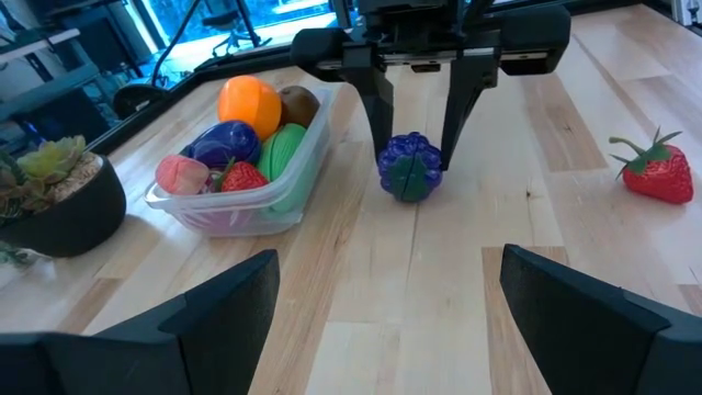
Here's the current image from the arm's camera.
To carry something from the tupperware located at <287, 195> over to the strawberry located at <658, 173>, which direction in the camera image does the arm travel, left or right?
right
If this photo were printed on clear film and viewed from the front, would the strawberry located at <658, 173> be on the right or left of the tupperware located at <287, 195>?
right
